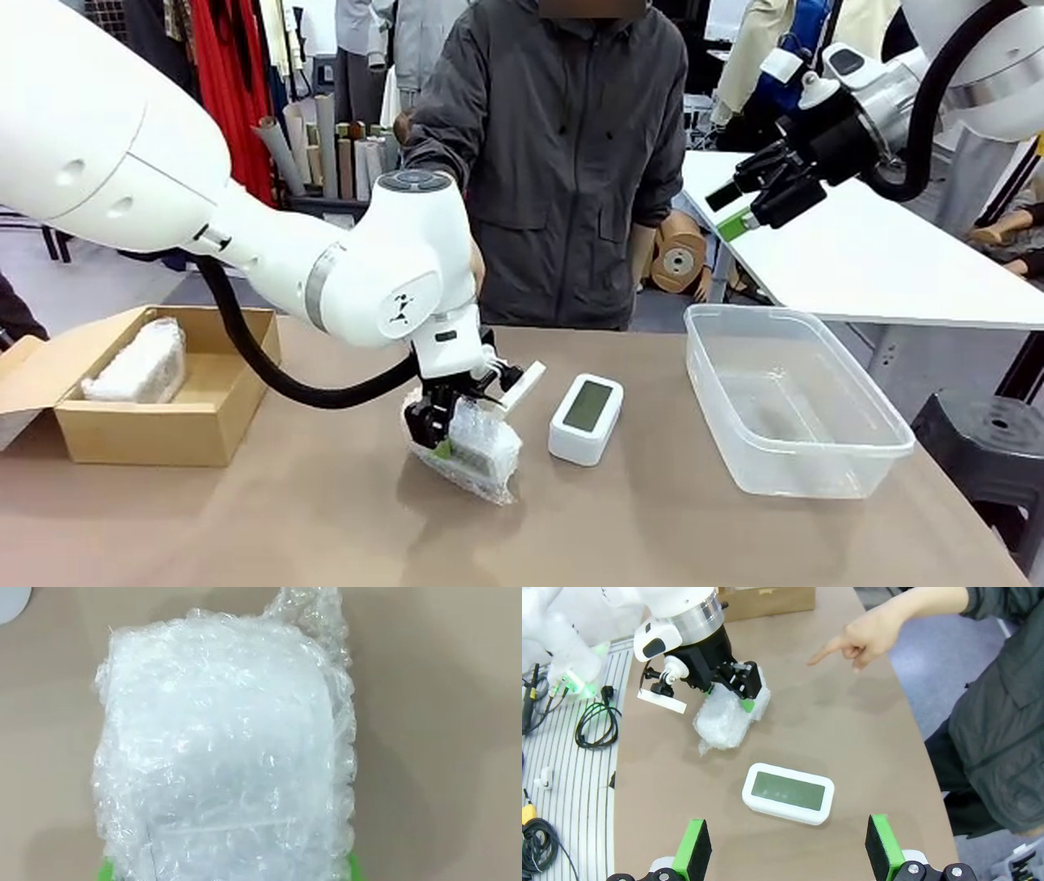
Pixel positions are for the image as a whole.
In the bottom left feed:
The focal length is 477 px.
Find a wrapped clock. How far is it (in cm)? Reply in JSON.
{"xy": [222, 797], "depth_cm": 10.2}
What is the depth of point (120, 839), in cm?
10.6
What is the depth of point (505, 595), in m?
0.145
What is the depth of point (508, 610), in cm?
14.7
